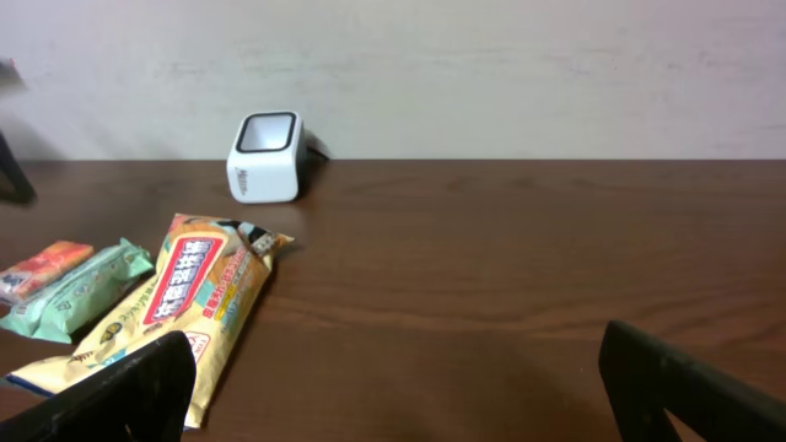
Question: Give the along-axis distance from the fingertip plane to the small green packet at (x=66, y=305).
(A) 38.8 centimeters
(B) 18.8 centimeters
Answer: (B) 18.8 centimeters

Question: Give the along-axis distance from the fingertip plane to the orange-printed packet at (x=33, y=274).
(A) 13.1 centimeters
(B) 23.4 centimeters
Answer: (B) 23.4 centimeters

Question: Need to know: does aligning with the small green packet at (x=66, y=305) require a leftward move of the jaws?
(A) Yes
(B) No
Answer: (A) Yes

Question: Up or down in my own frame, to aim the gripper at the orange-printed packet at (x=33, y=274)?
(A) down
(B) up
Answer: (A) down

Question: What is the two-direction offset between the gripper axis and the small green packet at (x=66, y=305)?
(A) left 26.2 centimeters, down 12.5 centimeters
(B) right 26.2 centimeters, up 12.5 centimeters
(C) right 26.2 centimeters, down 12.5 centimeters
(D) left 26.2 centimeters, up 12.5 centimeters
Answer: (A) left 26.2 centimeters, down 12.5 centimeters

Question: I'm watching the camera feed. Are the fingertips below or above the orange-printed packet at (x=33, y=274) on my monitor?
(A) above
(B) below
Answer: (B) below

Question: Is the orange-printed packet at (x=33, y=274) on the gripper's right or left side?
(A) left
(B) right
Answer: (A) left

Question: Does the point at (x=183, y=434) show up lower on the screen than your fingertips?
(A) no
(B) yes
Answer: (B) yes

